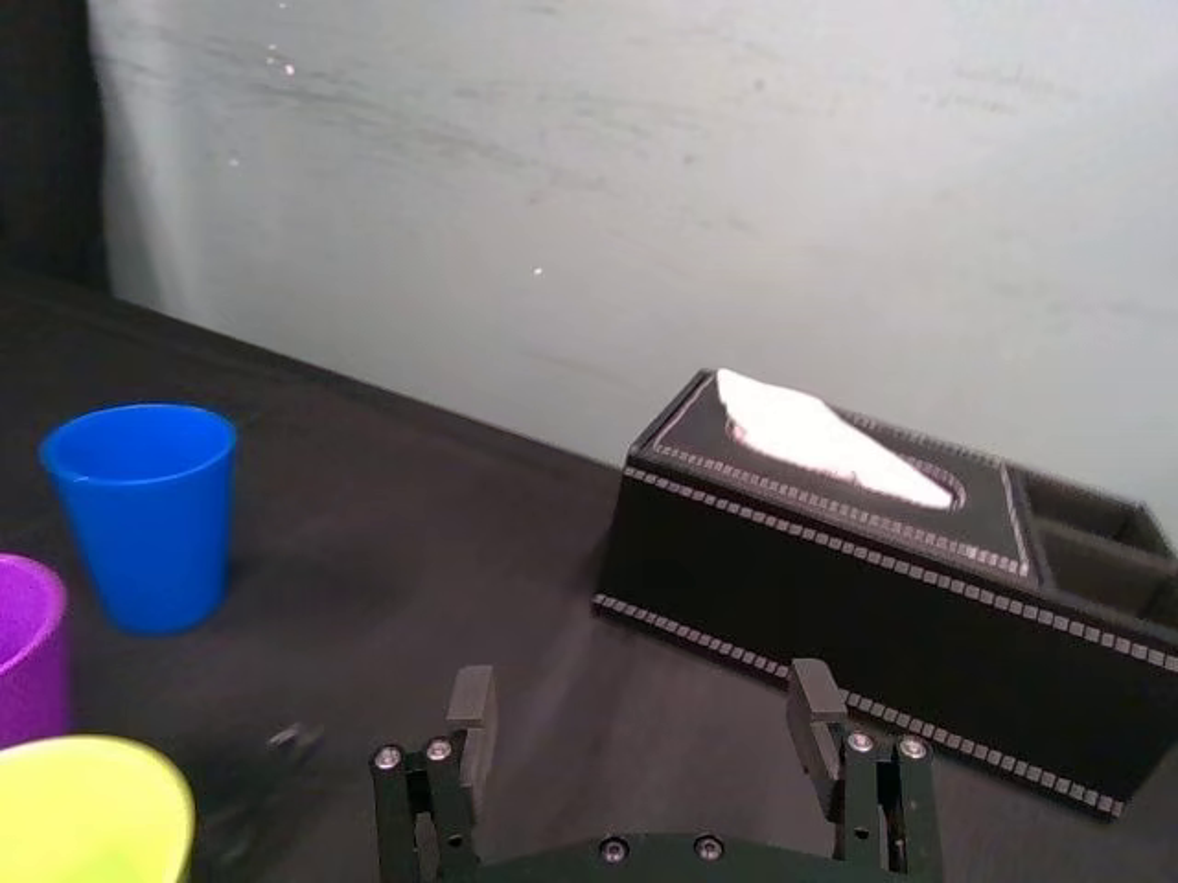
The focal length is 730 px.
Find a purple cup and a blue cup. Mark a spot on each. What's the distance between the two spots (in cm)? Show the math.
Purple cup: at (34, 679), depth ≈ 19.2 cm
Blue cup: at (133, 495), depth ≈ 26.0 cm
Difference in the image plane ≈ 4.8 cm
Depth difference = 26.0 - 19.2 = 6.8 cm
Straight-line distance = sqrt(difference in the image plane^2 + depth difference^2) = sqrt(4.8^2 + 6.8^2) = 8.3 cm
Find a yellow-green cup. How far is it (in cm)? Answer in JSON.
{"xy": [96, 808], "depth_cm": 17.0}
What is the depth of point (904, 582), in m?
0.291
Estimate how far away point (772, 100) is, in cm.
60.4
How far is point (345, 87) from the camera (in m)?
0.743
